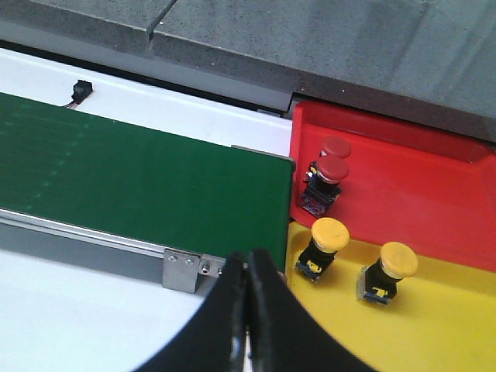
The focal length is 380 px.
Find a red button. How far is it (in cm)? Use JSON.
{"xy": [335, 145], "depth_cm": 46.6}
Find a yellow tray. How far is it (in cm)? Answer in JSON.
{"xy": [438, 325], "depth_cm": 40.8}
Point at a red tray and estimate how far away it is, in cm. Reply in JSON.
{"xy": [419, 187], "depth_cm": 55.4}
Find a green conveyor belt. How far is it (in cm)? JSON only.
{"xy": [76, 168], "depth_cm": 38.1}
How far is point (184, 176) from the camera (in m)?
0.400
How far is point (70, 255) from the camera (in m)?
0.393
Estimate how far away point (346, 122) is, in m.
0.602
